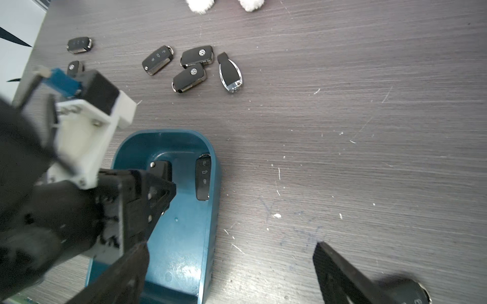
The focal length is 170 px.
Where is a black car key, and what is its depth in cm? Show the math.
Position in the image: (159, 58)
Opposite edges: (145, 70), (171, 48)
Span in the image = sqrt((171 - 145)**2 + (70 - 48)**2) = 34 px
Actual span ~ 6.9 cm
Distance = focal length * actual span / span in the image = 170 * 6.9 / 34 = 34.5 cm
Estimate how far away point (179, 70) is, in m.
0.351
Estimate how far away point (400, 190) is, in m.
0.215
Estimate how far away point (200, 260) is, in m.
0.256
